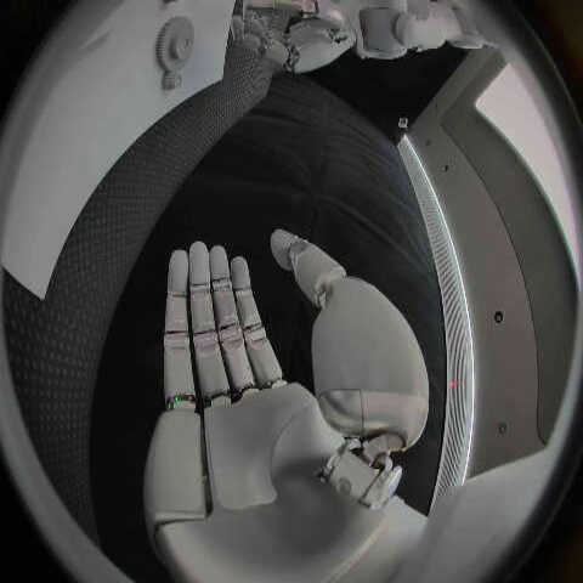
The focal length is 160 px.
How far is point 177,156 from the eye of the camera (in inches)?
7.73

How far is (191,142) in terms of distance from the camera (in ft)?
0.706

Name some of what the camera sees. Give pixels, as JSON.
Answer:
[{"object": "gear", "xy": [176, 47]}]

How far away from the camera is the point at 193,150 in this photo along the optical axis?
0.764ft

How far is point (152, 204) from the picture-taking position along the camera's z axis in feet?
0.599

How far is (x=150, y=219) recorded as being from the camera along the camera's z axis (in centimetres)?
18.9

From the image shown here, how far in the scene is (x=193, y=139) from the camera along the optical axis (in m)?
0.217

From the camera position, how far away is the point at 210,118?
0.773 ft
